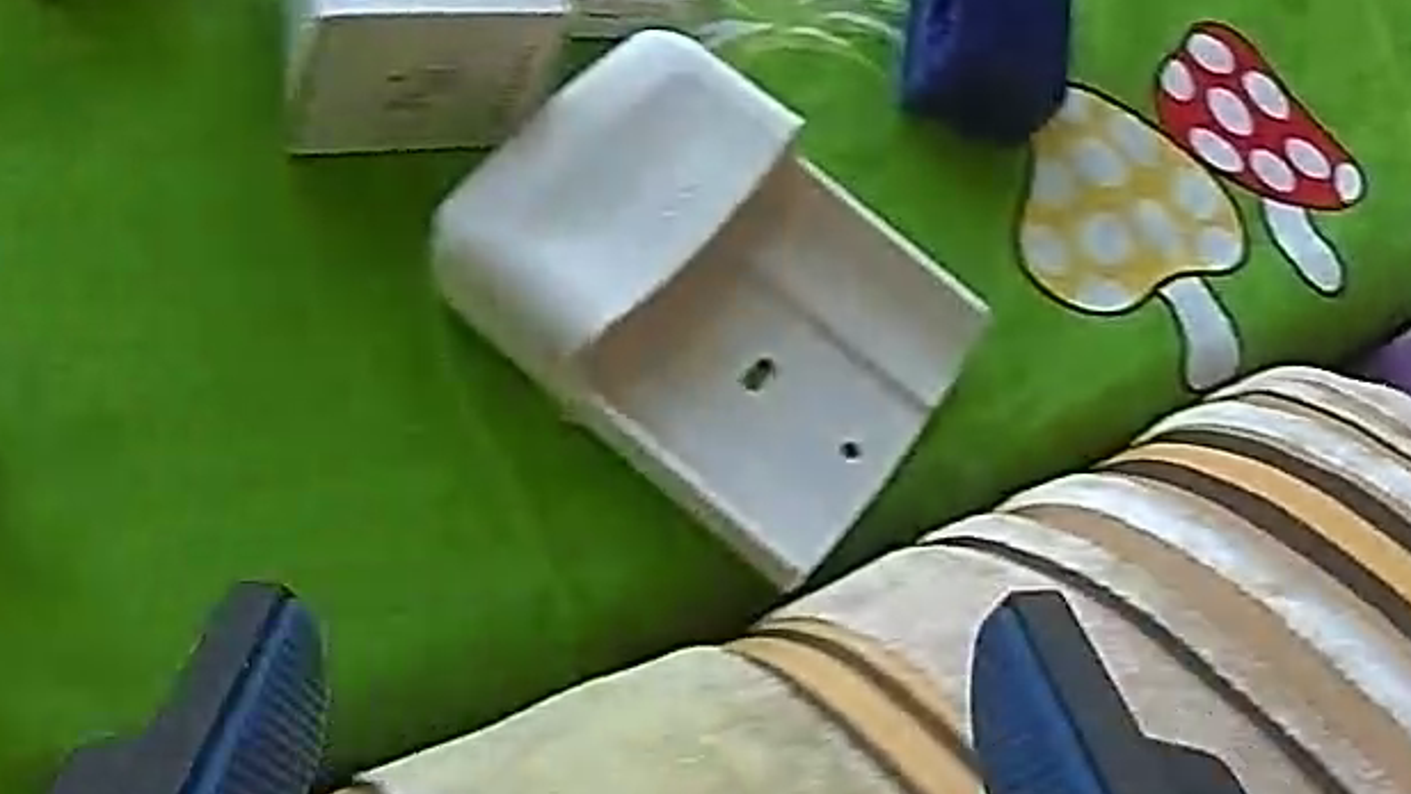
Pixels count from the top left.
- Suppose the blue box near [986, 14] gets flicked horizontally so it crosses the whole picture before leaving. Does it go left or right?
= left
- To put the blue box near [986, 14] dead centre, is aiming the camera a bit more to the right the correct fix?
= yes
